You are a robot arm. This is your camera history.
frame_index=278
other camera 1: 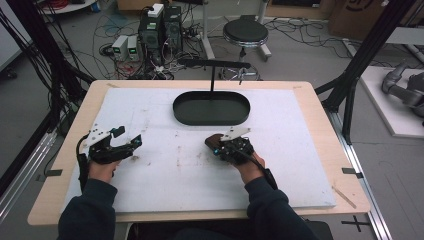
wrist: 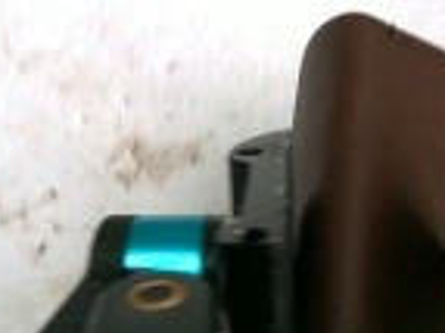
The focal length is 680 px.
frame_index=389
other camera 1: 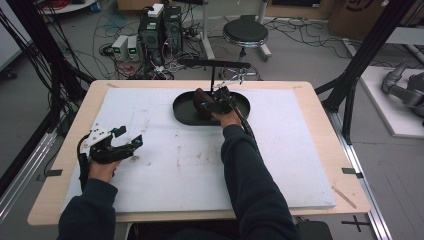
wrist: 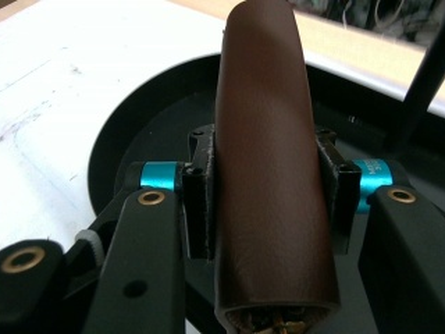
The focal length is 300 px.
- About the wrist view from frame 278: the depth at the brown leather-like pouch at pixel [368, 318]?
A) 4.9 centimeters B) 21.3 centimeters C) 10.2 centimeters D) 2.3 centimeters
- C) 10.2 centimeters
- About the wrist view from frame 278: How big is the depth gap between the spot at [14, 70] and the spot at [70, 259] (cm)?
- 2.9 centimeters
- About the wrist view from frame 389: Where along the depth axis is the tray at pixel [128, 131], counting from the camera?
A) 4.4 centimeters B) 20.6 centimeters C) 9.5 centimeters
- B) 20.6 centimeters
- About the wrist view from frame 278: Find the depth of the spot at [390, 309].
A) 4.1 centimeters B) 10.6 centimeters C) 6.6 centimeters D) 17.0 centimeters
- B) 10.6 centimeters
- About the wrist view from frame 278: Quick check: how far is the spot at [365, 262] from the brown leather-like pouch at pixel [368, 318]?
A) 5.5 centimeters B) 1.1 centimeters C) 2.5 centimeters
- B) 1.1 centimeters
